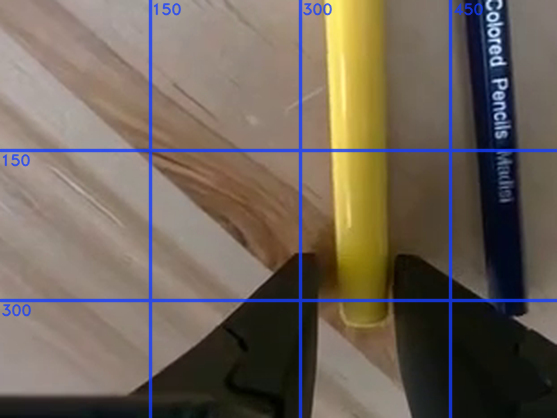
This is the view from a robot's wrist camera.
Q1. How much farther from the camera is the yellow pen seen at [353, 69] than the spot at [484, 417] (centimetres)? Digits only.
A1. 3.4

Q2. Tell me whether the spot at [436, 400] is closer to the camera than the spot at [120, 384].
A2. yes

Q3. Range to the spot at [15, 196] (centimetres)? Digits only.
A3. 11.7

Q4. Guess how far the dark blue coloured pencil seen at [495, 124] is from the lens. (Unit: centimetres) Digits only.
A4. 9.8

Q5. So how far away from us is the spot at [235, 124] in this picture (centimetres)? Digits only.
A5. 11.3

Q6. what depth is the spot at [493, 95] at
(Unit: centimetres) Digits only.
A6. 9.7

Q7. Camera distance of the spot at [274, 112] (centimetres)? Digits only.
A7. 11.2

